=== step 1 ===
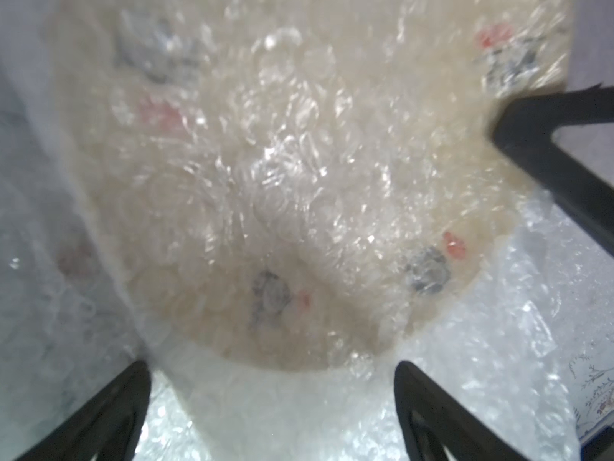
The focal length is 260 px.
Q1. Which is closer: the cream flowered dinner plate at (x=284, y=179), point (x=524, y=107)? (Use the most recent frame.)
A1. The cream flowered dinner plate at (x=284, y=179).

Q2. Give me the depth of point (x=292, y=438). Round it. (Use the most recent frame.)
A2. 12 centimetres.

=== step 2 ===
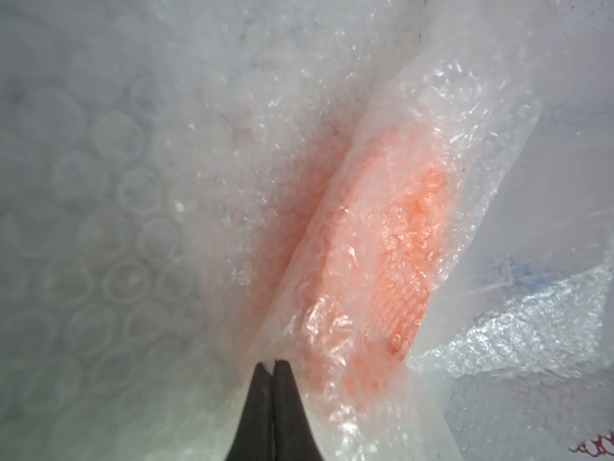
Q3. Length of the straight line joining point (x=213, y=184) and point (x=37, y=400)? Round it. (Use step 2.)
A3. 7 centimetres.

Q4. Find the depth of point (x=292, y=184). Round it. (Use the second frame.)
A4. 10 centimetres.

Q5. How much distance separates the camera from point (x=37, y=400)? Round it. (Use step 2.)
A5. 5 centimetres.

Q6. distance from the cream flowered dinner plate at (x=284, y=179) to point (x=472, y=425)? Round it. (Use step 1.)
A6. 8 centimetres.

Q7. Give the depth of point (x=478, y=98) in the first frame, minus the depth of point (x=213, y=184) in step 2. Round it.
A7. 4 centimetres.

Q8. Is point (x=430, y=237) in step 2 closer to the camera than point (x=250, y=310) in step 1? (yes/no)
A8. No.

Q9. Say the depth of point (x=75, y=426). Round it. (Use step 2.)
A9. 6 centimetres.

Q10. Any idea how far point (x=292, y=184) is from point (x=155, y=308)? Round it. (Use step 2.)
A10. 6 centimetres.

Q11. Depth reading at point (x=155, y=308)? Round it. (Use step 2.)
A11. 7 centimetres.

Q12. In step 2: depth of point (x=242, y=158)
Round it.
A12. 8 centimetres.

